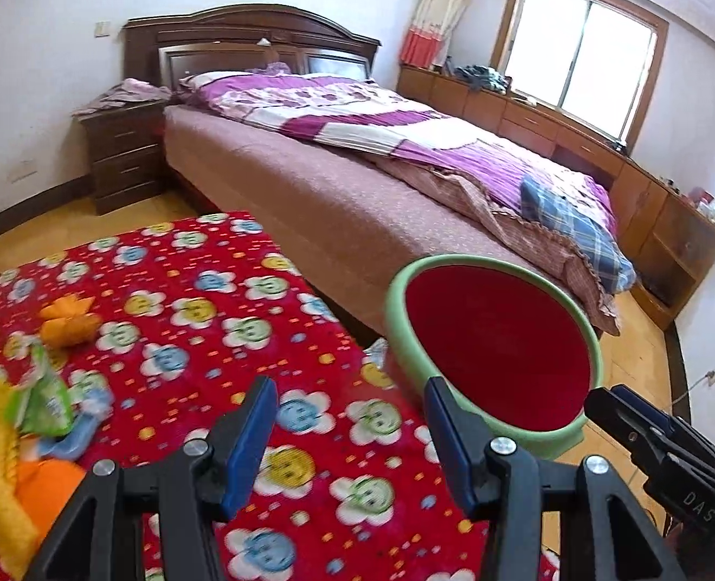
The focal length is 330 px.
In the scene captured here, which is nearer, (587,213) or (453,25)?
(587,213)

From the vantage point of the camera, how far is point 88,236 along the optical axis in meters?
1.13

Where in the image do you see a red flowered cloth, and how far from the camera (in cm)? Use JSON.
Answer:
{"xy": [229, 351], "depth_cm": 24.3}

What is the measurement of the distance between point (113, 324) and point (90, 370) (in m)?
0.05

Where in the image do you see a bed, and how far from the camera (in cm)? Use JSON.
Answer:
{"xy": [355, 162], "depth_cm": 94.5}

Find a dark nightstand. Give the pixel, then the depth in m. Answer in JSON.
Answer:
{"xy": [123, 156], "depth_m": 1.204}

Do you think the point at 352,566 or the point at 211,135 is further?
the point at 211,135

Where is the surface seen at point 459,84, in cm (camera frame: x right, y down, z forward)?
(94.4, -191.1, 255.5)

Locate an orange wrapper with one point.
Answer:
(67,324)

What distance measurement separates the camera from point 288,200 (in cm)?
88.5

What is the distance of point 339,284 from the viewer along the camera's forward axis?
877 mm

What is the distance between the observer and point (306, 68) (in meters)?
1.96

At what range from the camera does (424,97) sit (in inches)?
111.02

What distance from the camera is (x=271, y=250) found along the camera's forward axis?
35.3cm

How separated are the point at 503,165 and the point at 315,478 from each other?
130.3 centimetres

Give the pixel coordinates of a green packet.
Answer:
(47, 400)

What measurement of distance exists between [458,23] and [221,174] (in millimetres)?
3123

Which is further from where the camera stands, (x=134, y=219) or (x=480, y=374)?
(x=134, y=219)

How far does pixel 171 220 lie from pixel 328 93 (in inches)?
43.81

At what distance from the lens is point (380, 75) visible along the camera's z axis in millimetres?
2673

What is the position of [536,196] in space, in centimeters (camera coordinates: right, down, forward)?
(40.0, -21.2, 64.9)

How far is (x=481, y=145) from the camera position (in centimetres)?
142.3
